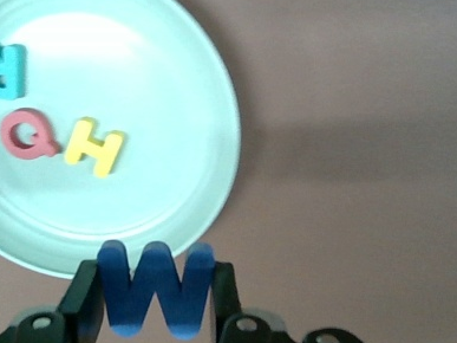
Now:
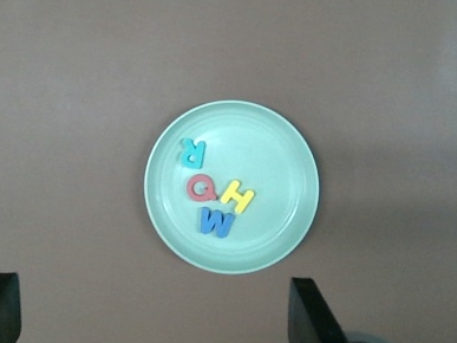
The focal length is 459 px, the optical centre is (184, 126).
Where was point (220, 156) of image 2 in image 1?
[54, 73]
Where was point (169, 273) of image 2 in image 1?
[6, 269]
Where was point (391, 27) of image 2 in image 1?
out of view
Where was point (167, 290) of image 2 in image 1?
[7, 293]
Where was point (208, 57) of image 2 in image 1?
out of view
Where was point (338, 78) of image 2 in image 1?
out of view
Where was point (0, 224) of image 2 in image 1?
out of view
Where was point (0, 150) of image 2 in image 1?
out of view
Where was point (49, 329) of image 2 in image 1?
out of view
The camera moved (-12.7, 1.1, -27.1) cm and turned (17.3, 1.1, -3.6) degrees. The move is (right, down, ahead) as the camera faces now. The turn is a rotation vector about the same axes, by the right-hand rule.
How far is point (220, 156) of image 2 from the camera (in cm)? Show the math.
Same point in image 1: (54, 73)
Lens distortion: small
With the camera's turn undone = (54, 73) rotated by (-17.3, -1.1, 3.6) degrees = (42, 204)
Disparity in x = 42 − 220 = -178 px
Pixels from centre = 42 − 184 = -142 px
Depth = (focal length × move right − pixels from centre × move ahead) / disparity = (459 × (-12.7) − (-142) × (-27.1)) / (-178) = (-5829.3 − 3848.2) / (-178) = -9677.5 / (-178) = 54.4 cm
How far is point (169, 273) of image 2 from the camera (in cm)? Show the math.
Same point in image 1: (6, 269)
Lens distortion: small
With the camera's turn undone = (6, 269) rotated by (-17.3, -1.1, 3.6) degrees = (-48, 430)
Disparity in x = -48 − 169 = -217 px
Pixels from centre = -48 − 184 = -232 px
Depth = (focal length × move right − pixels from centre × move ahead) / disparity = (459 × (-12.7) − (-232) × (-27.1)) / (-217) = (-5829.3 − 6287.2) / (-217) = -12116.5 / (-217) = 55.8 cm
